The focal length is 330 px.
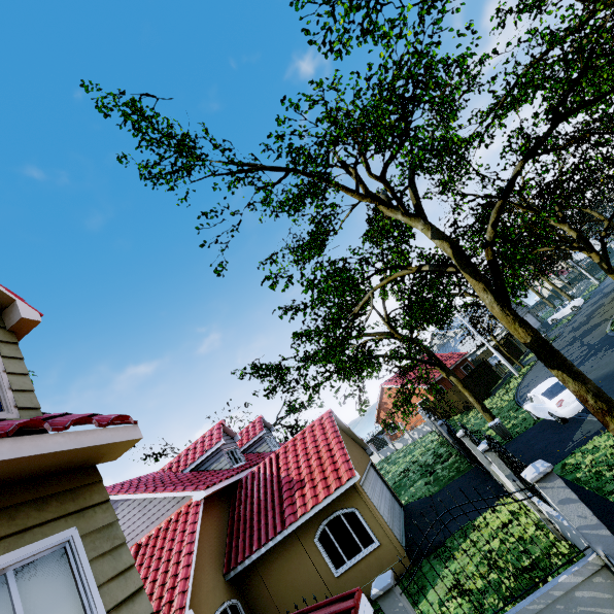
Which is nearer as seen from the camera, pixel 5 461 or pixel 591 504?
pixel 5 461

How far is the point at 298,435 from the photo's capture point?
630 inches

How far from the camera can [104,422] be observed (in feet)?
12.8

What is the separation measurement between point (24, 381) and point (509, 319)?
10.4 m

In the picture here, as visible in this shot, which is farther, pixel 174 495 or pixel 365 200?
pixel 174 495

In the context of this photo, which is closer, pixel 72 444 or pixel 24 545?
pixel 24 545

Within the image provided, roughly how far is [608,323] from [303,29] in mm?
28642

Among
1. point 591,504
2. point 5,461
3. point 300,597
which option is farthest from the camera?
point 300,597

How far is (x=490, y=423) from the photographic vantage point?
16.8m

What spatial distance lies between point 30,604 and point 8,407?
1926 millimetres

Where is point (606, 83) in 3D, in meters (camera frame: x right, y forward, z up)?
(10.01, 11.35, 7.47)

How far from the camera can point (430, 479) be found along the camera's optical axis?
18.7 metres

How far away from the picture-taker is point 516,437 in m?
16.1

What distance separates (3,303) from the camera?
4.31 metres

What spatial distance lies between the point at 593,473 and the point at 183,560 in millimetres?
13031

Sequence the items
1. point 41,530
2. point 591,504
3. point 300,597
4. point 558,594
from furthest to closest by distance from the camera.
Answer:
point 300,597, point 591,504, point 558,594, point 41,530

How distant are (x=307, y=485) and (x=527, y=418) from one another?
12492 mm

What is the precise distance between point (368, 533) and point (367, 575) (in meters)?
1.30

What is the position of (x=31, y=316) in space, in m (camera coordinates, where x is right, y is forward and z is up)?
(-3.71, 4.36, -0.13)

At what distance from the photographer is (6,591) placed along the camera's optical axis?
2.60m

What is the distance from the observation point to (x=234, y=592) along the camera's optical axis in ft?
39.4

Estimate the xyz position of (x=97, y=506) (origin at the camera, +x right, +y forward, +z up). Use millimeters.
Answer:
(-2377, 3654, -2258)

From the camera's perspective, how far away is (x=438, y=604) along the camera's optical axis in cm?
849
